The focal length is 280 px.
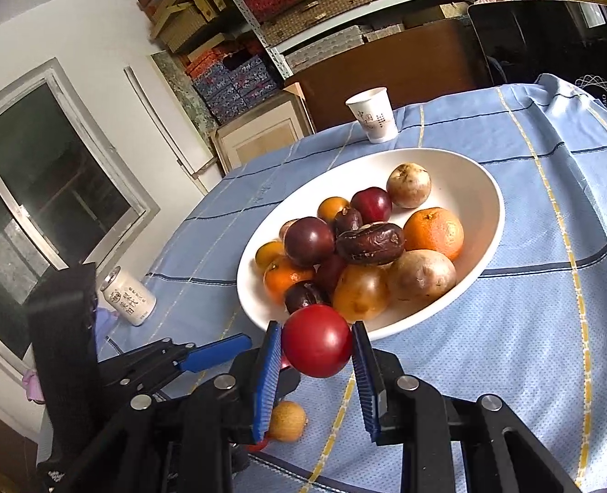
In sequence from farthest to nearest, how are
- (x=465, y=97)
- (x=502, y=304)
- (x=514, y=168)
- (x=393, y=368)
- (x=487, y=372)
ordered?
(x=465, y=97)
(x=514, y=168)
(x=502, y=304)
(x=487, y=372)
(x=393, y=368)

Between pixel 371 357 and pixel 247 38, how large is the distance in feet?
6.195

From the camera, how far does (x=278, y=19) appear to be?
1000 millimetres

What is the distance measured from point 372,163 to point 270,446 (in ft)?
1.036

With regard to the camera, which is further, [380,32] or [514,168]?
[380,32]

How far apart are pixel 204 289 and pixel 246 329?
0.133m

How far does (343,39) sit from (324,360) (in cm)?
136.7

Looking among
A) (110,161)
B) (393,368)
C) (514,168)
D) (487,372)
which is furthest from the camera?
(110,161)

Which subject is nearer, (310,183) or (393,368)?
(393,368)

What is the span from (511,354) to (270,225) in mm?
278

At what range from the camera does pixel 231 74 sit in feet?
4.521

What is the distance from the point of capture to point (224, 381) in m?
0.078

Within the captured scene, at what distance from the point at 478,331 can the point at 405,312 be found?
53mm

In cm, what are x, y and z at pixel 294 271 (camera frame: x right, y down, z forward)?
(-0.7, 2.0, 22.6)

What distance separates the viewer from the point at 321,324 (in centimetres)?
11.6

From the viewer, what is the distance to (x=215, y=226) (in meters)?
0.520

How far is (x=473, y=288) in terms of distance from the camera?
0.580 feet

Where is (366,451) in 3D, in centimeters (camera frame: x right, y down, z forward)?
(3.6, 12.2, 13.3)

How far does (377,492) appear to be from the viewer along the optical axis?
109 mm

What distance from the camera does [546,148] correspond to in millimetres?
224

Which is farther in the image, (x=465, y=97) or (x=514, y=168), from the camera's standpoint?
(x=465, y=97)

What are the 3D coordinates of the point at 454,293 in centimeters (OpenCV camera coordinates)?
(8.5, 2.6, 14.2)

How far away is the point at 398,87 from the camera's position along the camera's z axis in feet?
3.404
